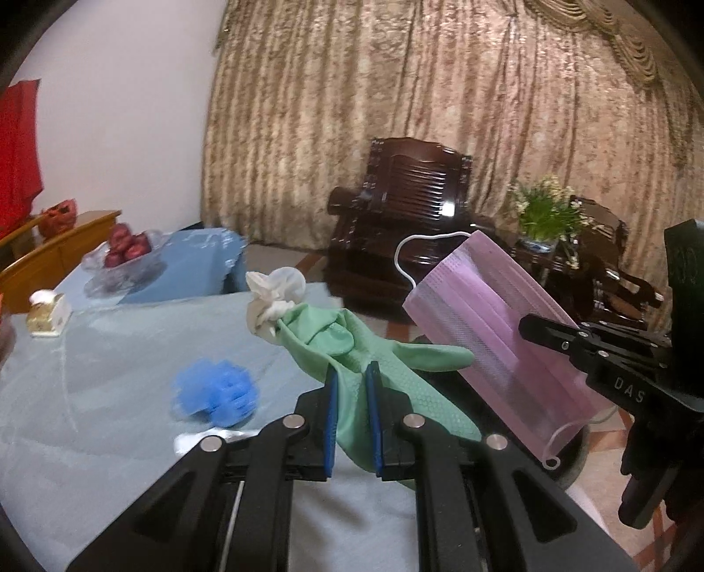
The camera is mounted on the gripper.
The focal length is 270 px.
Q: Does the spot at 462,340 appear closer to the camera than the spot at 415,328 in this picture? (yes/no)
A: Yes
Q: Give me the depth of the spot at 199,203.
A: 2.13 metres
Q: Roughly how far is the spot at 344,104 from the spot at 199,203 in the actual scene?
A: 1.56 metres
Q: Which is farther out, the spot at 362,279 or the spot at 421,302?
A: The spot at 362,279
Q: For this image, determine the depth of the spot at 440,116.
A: 1.50 metres
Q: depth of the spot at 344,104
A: 1.63 metres
